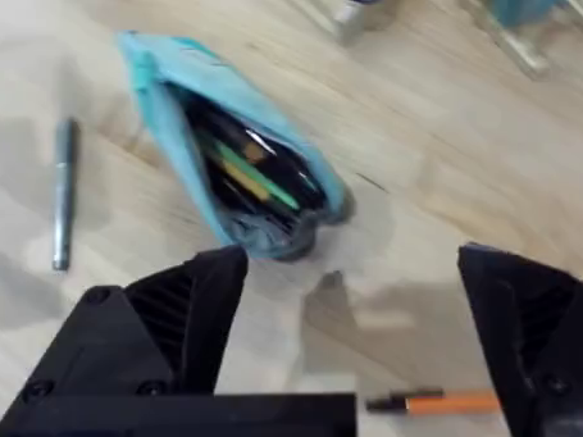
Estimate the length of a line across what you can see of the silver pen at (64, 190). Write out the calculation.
Actual size ≈ 14.0 cm
Edge pixels: (61, 270), (68, 119)
Apparent size = √((68 - 61)² + (270 - 119)²) = 151 px
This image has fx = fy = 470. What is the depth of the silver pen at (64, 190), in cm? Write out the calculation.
Depth = focal length · actual size / apparent size = 470 · 14.0 / 151 = 43.6 cm
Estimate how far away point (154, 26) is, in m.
0.45
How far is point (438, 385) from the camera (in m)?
0.39
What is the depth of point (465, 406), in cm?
37.4
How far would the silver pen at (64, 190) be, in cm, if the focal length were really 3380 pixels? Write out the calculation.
Depth = focal length · actual size / apparent size = 3380 · 14.0 / 151 = 313.4 cm
